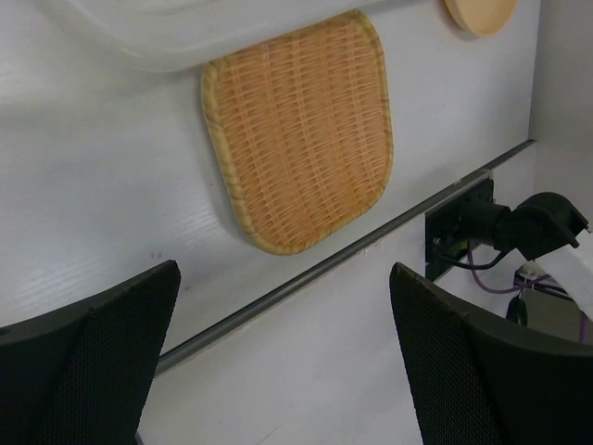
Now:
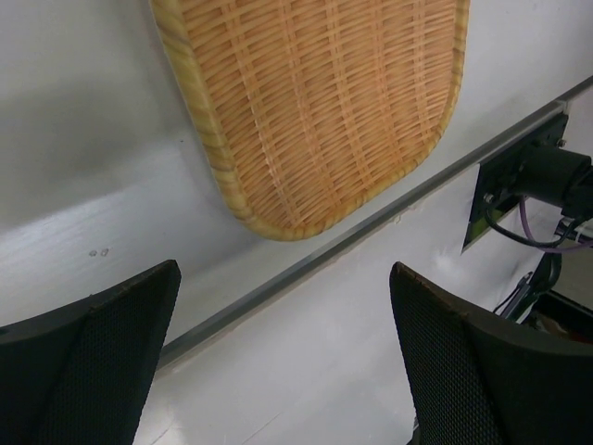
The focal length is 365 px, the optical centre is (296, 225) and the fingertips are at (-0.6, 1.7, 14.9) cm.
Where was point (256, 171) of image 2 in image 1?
[258, 203]
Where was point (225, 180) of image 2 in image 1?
[239, 205]
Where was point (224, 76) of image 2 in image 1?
[239, 144]
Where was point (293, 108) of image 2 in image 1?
[280, 166]
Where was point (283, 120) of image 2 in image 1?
[274, 173]
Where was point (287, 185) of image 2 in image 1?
[278, 216]
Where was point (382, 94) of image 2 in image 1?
[339, 159]
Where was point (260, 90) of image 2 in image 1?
[260, 153]
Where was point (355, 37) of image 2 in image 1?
[317, 124]
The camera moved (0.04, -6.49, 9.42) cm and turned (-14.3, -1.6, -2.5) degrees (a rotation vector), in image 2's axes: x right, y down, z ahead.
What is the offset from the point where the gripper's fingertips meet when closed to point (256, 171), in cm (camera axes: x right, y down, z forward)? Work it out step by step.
Match in image 1: (258, 203)
Lens distortion: small
Corrected for the turn = (258, 203) rotated by (14.3, 1.6, 2.5) degrees = (270, 107)
Shift in y = 107 - 171 = -64 px
Pixels from centre = 107 - 225 = -118 px
Depth = (focal length * move down - pixels from centre * move ahead) / shift = (365 * (-6.49) - (-118) * 9.42) / (-64) = (-2368.85 - (-1111.56)) / (-64) = -1257.29 / (-64) = 19.6 cm
Right of the camera = (x - centre x) * depth / focal length = (256 - 296) * 19.6 / 365 = -2.1 cm
Down from the camera = (y - centre y) * depth / focal length = (171 - 225) * 19.6 / 365 = -2.9 cm
Offset = (right, down, depth) - fingertips = (-2.1, -2.9, 19.6) - (-0.6, 1.7, 14.9) = (-1.5, -4.6, 4.7) cm
Is that point where the fingertips would close? no
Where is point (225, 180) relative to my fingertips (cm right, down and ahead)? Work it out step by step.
Match in image 1: (239, 205)
Lens distortion: small
Corrected for the turn = (239, 205) rotated by (14.3, 1.6, 2.5) degrees = (250, 108)
Shift in y = 108 - 180 = -72 px
Pixels from centre = 108 - 225 = -117 px
Depth = (focal length * move down - pixels from centre * move ahead) / shift = (365 * (-6.49) - (-117) * 9.42) / (-72) = (-2368.85 - (-1102.14)) / (-72) = -1266.71 / (-72) = 17.6 cm
Right of the camera = (x - centre x) * depth / focal length = (225 - 296) * 17.6 / 365 = -3.4 cm
Down from the camera = (y - centre y) * depth / focal length = (180 - 225) * 17.6 / 365 = -2.2 cm
Offset = (right, down, depth) - fingertips = (-3.4, -2.2, 17.6) - (-0.6, 1.7, 14.9) = (-2.8, -3.9, 2.7) cm
Is that point where the fingertips would close? no
